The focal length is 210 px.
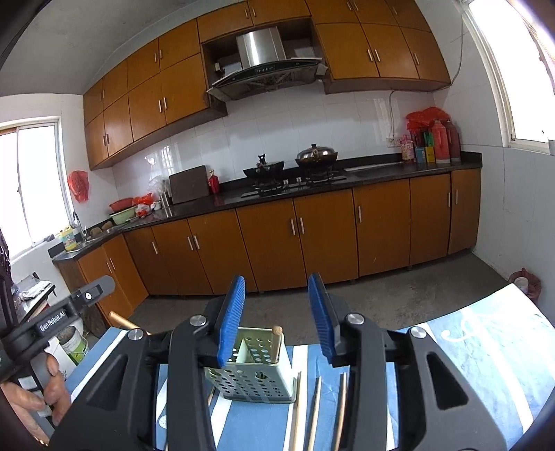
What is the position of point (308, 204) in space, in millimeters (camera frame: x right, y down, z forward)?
(192, -132, 1335)

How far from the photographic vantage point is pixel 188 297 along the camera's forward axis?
1.765 m

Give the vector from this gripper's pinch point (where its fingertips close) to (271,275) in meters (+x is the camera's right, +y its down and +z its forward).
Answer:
(-0.046, 0.326, 1.412)

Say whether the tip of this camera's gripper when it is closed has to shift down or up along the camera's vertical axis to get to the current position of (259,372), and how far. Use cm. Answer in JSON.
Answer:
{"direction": "down", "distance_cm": 15.7}

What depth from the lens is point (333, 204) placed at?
131.7cm

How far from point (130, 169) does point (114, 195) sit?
0.410 metres

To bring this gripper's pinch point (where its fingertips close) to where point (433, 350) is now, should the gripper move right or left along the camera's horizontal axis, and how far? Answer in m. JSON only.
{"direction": "right", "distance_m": 0.056}

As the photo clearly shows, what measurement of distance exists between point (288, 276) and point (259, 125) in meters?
1.284

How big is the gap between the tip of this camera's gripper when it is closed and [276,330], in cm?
17.6

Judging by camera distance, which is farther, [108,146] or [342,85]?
[108,146]

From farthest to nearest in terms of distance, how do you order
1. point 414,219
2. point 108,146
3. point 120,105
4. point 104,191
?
point 104,191
point 108,146
point 120,105
point 414,219

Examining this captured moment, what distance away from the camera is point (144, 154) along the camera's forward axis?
1934 millimetres

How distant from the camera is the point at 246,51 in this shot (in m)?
1.245

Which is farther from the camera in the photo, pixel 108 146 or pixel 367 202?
pixel 108 146

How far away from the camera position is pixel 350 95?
1.560m

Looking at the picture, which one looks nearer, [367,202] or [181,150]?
[367,202]

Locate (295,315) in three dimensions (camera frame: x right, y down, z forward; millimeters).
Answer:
(117, 601, 1346)

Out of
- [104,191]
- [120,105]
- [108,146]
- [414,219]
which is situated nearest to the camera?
[414,219]

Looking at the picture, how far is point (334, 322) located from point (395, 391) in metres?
0.331

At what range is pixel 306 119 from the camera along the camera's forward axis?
168.1cm

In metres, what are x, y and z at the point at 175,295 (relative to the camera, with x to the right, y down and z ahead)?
(-0.978, 0.674, 1.819)

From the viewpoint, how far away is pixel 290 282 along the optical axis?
154.6cm

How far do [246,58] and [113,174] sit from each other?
206.2 centimetres

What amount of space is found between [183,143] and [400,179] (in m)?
1.905

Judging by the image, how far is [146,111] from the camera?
1408mm

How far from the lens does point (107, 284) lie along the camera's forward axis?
0.507 feet

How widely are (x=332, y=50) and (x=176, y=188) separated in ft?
6.072
